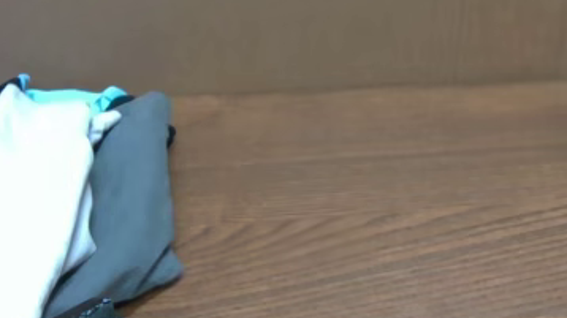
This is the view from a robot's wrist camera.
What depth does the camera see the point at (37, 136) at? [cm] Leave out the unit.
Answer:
40.7
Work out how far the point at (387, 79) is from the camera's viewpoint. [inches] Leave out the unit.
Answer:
24.8
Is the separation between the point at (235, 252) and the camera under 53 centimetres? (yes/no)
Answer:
yes
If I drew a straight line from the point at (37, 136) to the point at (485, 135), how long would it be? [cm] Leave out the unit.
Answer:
39.9
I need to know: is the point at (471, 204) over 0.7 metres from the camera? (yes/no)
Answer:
no
